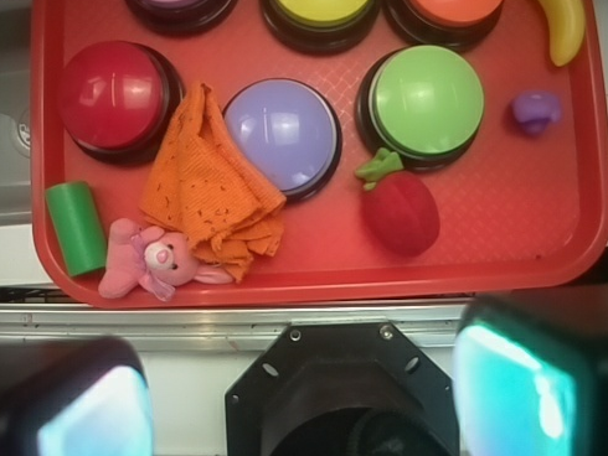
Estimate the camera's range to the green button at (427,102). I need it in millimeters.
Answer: 254 mm
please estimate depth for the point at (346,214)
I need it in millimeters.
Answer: 288 mm
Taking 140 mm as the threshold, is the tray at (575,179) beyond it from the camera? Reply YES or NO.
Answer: YES
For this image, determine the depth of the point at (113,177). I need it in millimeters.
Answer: 286 mm
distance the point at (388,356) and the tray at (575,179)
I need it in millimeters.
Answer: 190 mm
